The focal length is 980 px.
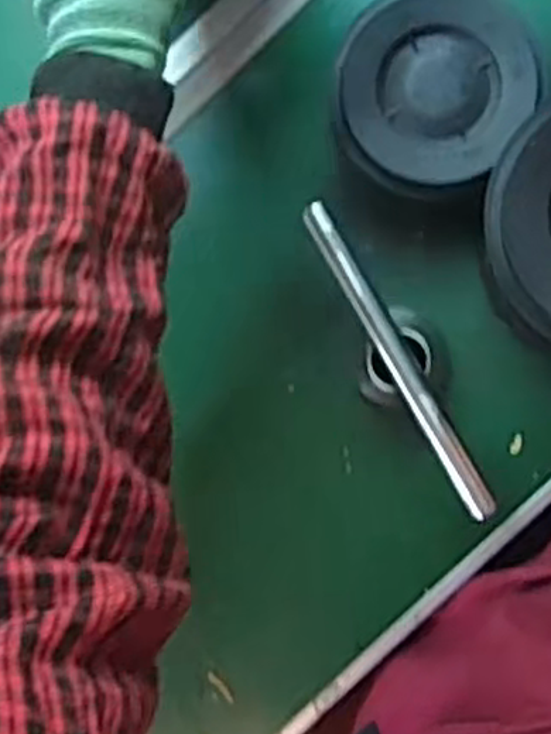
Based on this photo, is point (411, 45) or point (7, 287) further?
point (411, 45)

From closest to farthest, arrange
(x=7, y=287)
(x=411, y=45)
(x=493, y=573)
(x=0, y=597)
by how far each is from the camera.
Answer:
(x=0, y=597) → (x=7, y=287) → (x=411, y=45) → (x=493, y=573)

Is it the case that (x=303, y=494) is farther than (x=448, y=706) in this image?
Yes

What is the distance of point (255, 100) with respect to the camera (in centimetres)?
64.1

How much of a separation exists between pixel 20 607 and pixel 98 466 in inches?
2.32

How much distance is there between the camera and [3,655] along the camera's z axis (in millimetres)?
305

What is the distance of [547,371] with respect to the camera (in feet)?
2.031

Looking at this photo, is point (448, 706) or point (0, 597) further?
point (448, 706)

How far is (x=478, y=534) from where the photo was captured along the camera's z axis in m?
0.625

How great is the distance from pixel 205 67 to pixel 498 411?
29.3 cm

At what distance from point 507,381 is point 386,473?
97mm

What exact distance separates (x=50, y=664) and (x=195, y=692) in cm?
35.8

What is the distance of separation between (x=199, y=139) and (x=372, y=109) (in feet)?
0.448

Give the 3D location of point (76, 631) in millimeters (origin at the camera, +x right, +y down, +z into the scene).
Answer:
(-64, 85, 326)

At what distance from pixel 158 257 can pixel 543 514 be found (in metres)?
0.331

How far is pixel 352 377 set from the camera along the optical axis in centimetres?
63.7

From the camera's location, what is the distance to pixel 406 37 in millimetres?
559

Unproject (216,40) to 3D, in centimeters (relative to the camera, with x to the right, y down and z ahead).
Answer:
(-3.8, -21.4, 63.3)

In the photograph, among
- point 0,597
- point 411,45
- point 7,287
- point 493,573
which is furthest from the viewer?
point 493,573

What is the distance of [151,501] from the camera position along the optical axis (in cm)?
39.0

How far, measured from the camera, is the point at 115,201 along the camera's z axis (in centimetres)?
39.9

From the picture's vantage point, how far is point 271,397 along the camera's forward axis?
2.114ft

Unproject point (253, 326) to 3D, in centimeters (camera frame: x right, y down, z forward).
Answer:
(-1.4, -2.7, 64.9)
